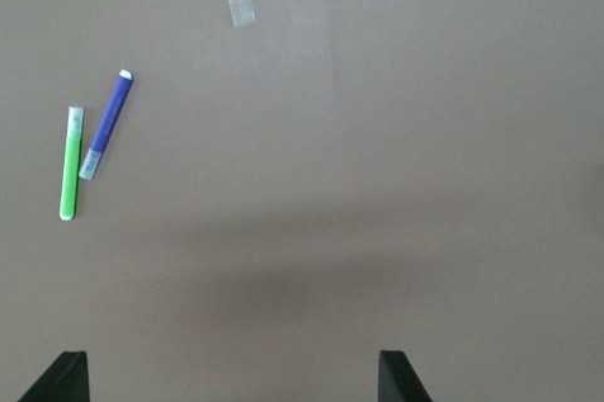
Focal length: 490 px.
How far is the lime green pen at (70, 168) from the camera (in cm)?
55.9
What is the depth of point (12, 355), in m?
0.598
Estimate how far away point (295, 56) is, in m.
0.521
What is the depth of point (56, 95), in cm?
54.4
